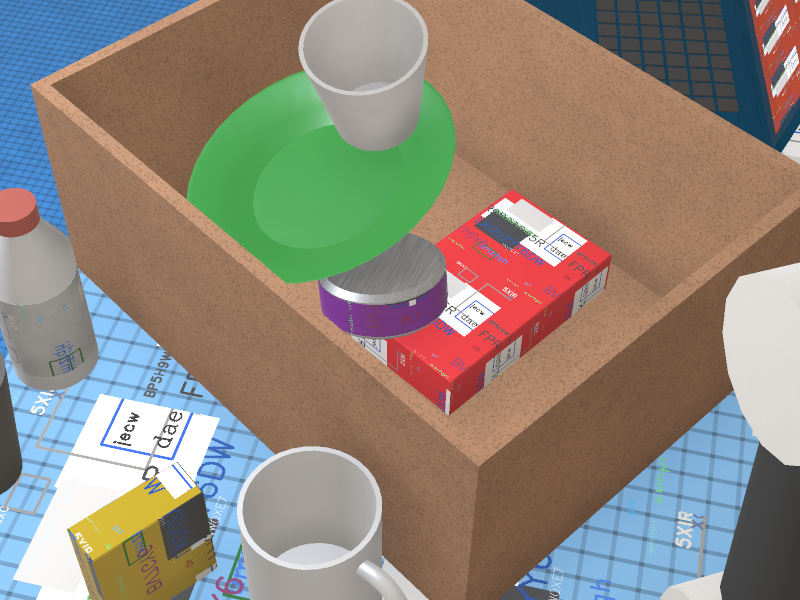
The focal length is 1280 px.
[INFO] point (x=304, y=293) distance to camera: 926 millimeters
[INFO] more distant: point (x=377, y=394) or the box seen at (x=496, y=299): The box seen at (x=496, y=299)
[INFO] point (x=752, y=189) camera distance: 803 millimeters
[INFO] depth at the cup seen at (x=367, y=62): 875 millimeters
[INFO] the can seen at (x=389, y=291) camera depth: 810 millimeters
